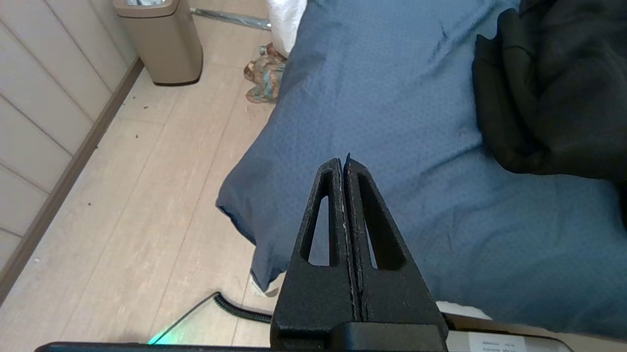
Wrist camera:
Operator: Figure out the depth difference between the crumpled cloth at x=264, y=74 and the closer hoodie at x=559, y=93
I need it in centimetres. Tell me briefly.
Robot: Roughly 89.6 cm.
Operator: whats closer to the camera the spot at pixel x=195, y=108 or the spot at pixel x=337, y=97
Tell me briefly.
Robot: The nearer one is the spot at pixel x=337, y=97.
Operator: The spot at pixel x=250, y=166 or the spot at pixel x=272, y=82, which one's closer? Tell me briefly.
Robot: That would be the spot at pixel x=250, y=166.
Operator: The spot at pixel x=401, y=75: more than 50 cm from the lens or not? Write 1 for yes and 0 for no.
Robot: 0
Operator: Let me know the depth of the spot at pixel x=100, y=266. I need it in centimetres. Tell me briefly.
Robot: Estimated at 91.0 cm.
Operator: Can you tell how far the spot at pixel x=598, y=257 is from the camera, in centimetres? Tell me briefly.
Robot: 33.1 cm.
